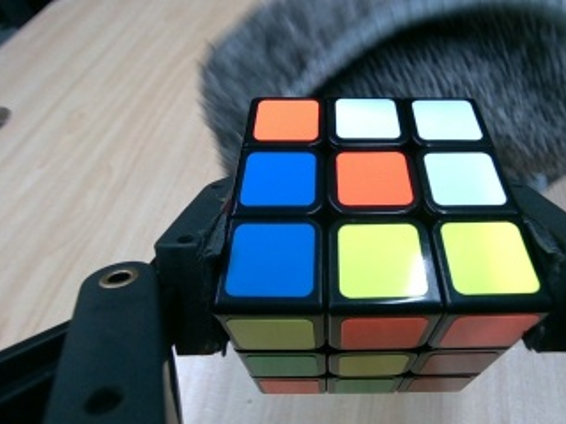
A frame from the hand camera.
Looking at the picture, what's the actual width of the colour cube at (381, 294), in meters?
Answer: Best guess: 0.060 m.
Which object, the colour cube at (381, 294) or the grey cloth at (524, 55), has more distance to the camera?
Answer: I'd go with the grey cloth.
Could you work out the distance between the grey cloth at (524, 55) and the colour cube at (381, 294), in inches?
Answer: Straight line: 3.3 in.
